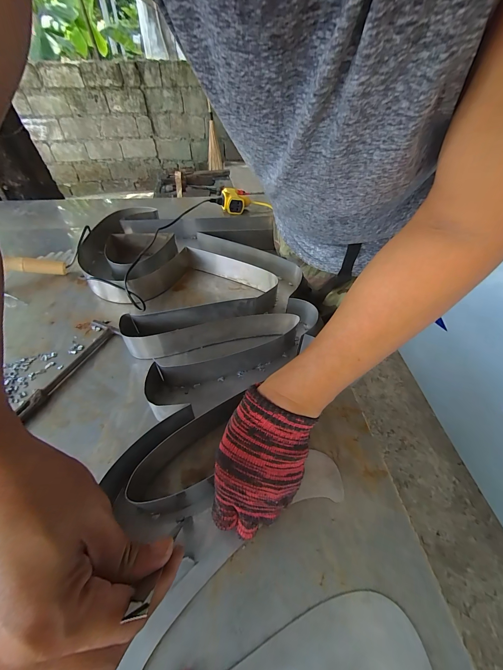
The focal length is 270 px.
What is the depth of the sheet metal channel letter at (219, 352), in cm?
43.6
